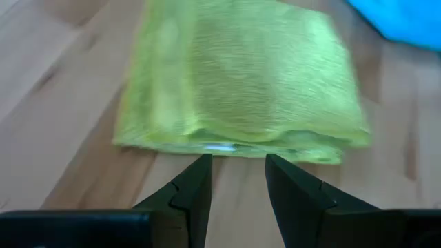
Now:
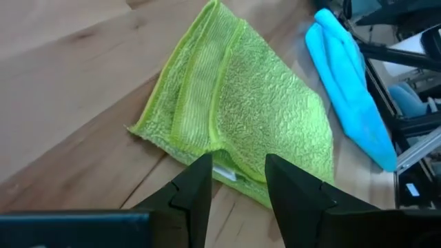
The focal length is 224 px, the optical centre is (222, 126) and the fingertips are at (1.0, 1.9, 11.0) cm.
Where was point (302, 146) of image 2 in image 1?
[313, 82]
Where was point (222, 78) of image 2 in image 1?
[191, 52]
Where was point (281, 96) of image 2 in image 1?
[271, 37]
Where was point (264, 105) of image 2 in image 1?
[252, 57]
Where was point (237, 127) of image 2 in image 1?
[221, 96]
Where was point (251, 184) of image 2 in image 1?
[256, 147]
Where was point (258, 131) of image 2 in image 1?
[250, 89]
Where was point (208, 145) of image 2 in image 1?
[187, 128]
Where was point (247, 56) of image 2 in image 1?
[213, 14]
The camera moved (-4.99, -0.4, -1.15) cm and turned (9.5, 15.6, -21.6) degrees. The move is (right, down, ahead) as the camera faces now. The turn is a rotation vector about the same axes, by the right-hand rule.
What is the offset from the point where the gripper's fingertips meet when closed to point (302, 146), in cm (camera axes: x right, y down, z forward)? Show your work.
Match in image 1: (313, 82)
Lens distortion: small
Corrected for the turn = (313, 82) rotated by (-9.5, -15.6, 21.6) degrees = (250, 143)
Shift in x = 250 − 302 = -52 px
Pixels from centre = 250 − 222 = 28 px
Depth = (focal length × move right − pixels from centre × move ahead) ÷ shift = (224 × (-4.99) − 28 × (-1.15)) ÷ (-52) = (-1117.76 − (-32.2)) ÷ (-52) = -1085.56 ÷ (-52) = 20.9 cm
Right of the camera = (x − centre x) × depth ÷ focal length = (302 − 222) × 20.9 ÷ 224 = 7.5 cm
Down from the camera = (y − centre y) × depth ÷ focal length = (146 − 126) × 20.9 ÷ 224 = 1.9 cm
From the fingertips = (right, down, depth) − fingertips = (7.5, 1.9, 20.9) − (1.0, 1.9, 11.0) = (6.5, 0.0, 9.9) cm
Between the fingers? no
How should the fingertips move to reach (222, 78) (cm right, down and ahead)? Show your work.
Match in image 1: (191, 52)
Lens distortion: small
Corrected for the turn = (191, 52) rotated by (-9.5, -15.6, 21.6) degrees = (153, 70)
Shift in x = 153 − 222 = -69 px
Pixels from centre = 153 − 222 = -69 px
Depth = (focal length × move right − pixels from centre × move ahead) ÷ shift = (224 × (-4.99) − (-69) × (-1.15)) ÷ (-69) = (-1117.76 − 79.35) ÷ (-69) = -1197.11 ÷ (-69) = 17.3 cm
Right of the camera = (x − centre x) × depth ÷ focal length = (222 − 222) × 17.3 ÷ 224 = 0.0 cm
Down from the camera = (y − centre y) × depth ÷ focal length = (78 − 126) × 17.3 ÷ 224 = -3.7 cm
From the fingertips = (right, down, depth) − fingertips = (0.0, -3.7, 17.3) − (1.0, 1.9, 11.0) = (-1.0, -5.6, 6.3) cm
Between the fingers? no
